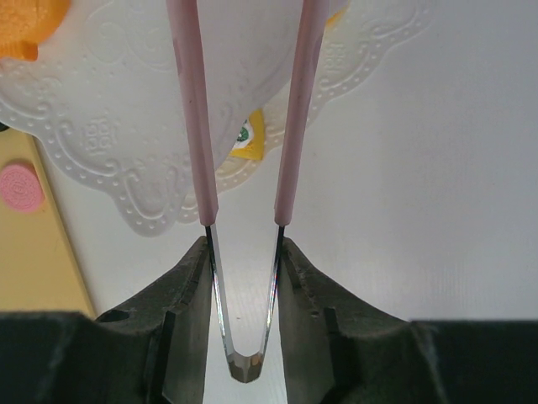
1. Is the pink round at (18, 181) rightward of where the gripper currently is?
(1) No
(2) Yes
1
2. From the fingertips, how far forward (along the gripper axis) is the pink round at (18, 181)?
(1) 0.396 metres
(2) 0.234 metres
(3) 0.138 metres
(4) 0.081 metres
3
